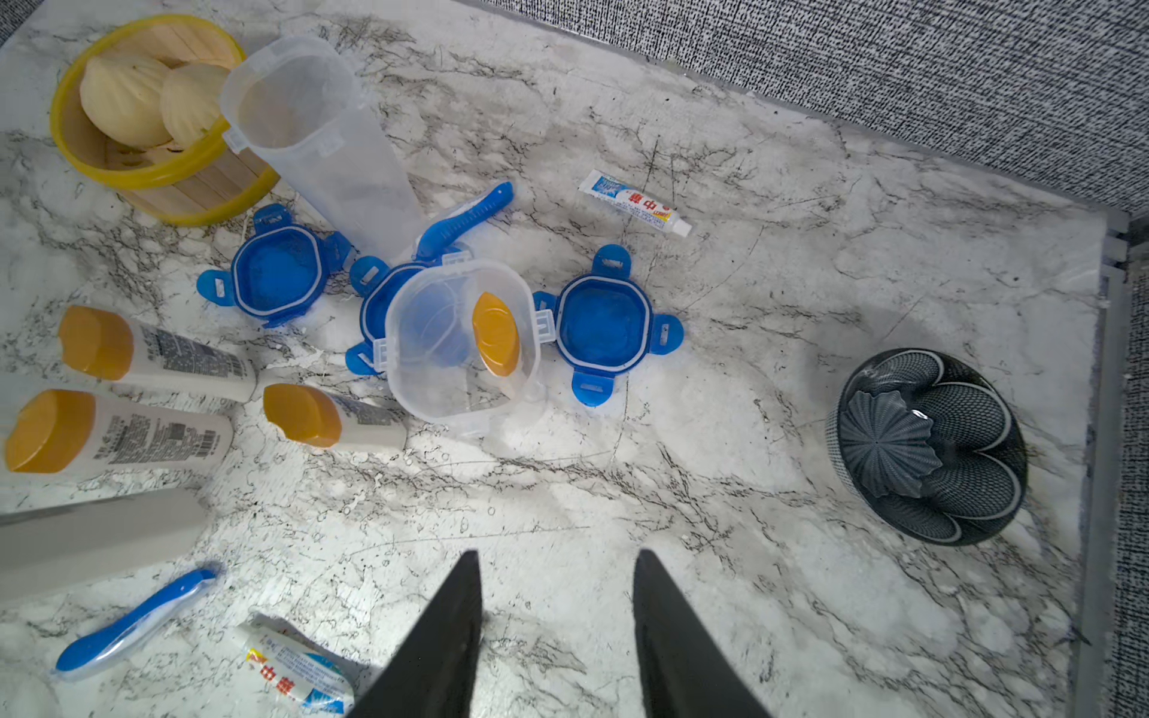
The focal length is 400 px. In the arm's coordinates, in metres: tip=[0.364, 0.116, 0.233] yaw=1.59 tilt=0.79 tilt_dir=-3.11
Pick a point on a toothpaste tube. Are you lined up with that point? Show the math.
Toothpaste tube: pixel (600, 185)
Spot straight below the gripper: (563, 518)
Error right in the picture ≈ 0.032 m
Error up in the picture ≈ 0.274 m
Picture right, in the arm's axes = (cos(yaw), sin(yaw)) = (cos(1.59), sin(1.59)) = (-0.019, 1.000)
Picture up, in the arm's axes = (-sin(yaw), cos(yaw)) = (-1.000, -0.019)
Move = error right * picture right + error up * picture up = 0.032 * (-0.019, 1.000) + 0.274 * (-1.000, -0.019) = (-0.275, 0.027) m
New position = tip + move = (0.364, 0.116) + (-0.275, 0.027) = (0.089, 0.143) m
Distance to move = sqrt((-0.275)^2 + 0.027^2) = 0.276 m
Lined up (within 0.02 m)? 0.276 >= 0.02, so no
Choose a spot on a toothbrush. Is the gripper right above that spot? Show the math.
Toothbrush: pixel (93, 651)
Spot straight below the gripper: (563, 518)
Error right in the picture ≈ -0.322 m
Error up in the picture ≈ -0.084 m
Picture right, in the arm's axes = (cos(yaw), sin(yaw)) = (cos(1.59), sin(1.59)) = (-0.019, 1.000)
Picture up, in the arm's axes = (-sin(yaw), cos(yaw)) = (-1.000, -0.019)
Move = error right * picture right + error up * picture up = -0.322 * (-0.019, 1.000) + (-0.084) * (-1.000, -0.019) = (0.090, -0.320) m
New position = tip + move = (0.364, 0.116) + (0.090, -0.320) = (0.454, -0.204) m
Distance to move = sqrt(0.090^2 + (-0.320)^2) = 0.332 m
Lined up (within 0.02 m)? 0.332 >= 0.02, so no
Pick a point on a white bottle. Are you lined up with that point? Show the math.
White bottle: pixel (114, 347)
Spot straight below the gripper: (563, 518)
Error right in the picture ≈ -0.260 m
Error up in the picture ≈ 0.087 m
Picture right, in the arm's axes = (cos(yaw), sin(yaw)) = (cos(1.59), sin(1.59)) = (-0.019, 1.000)
Picture up, in the arm's axes = (-sin(yaw), cos(yaw)) = (-1.000, -0.019)
Move = error right * picture right + error up * picture up = -0.260 * (-0.019, 1.000) + 0.087 * (-1.000, -0.019) = (-0.082, -0.262) m
New position = tip + move = (0.364, 0.116) + (-0.082, -0.262) = (0.282, -0.146) m
Distance to move = sqrt((-0.082)^2 + (-0.262)^2) = 0.275 m
Lined up (within 0.02 m)? 0.275 >= 0.02, so no
